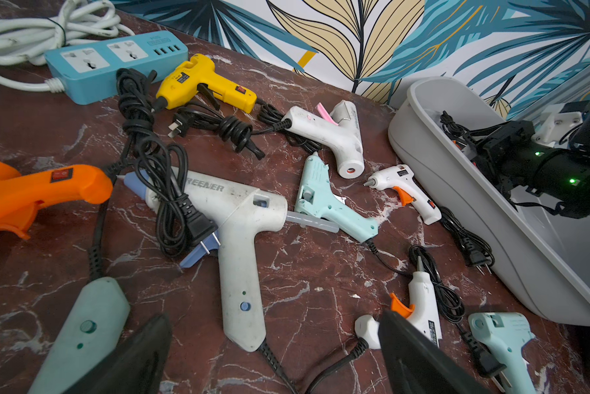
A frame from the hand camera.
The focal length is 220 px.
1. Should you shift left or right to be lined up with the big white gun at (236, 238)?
Left
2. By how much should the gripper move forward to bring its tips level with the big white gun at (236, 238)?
11.2 centimetres
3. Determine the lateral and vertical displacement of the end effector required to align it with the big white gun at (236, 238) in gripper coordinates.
3.7 centimetres left, then 4.3 centimetres down
